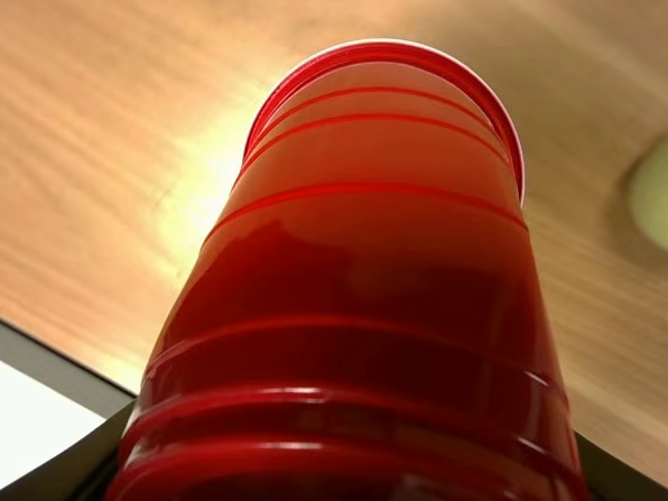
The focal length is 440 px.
Compute the depth difference, the spot at x=18, y=16 minus the spot at x=587, y=485. (in centimetres) -> 18.5
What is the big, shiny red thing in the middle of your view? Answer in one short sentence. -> It is a red plastic cup.
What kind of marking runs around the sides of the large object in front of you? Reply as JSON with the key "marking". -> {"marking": "raised horizontal rings"}
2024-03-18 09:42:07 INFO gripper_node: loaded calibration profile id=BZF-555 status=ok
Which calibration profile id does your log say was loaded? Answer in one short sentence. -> The log says calibration profile BZF-555 was loaded.
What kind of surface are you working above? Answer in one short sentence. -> I am working above a surface with a light brown wood grain.
Depth estimate for the spot at x=658, y=193, please. (in centimetres) -> 20.9
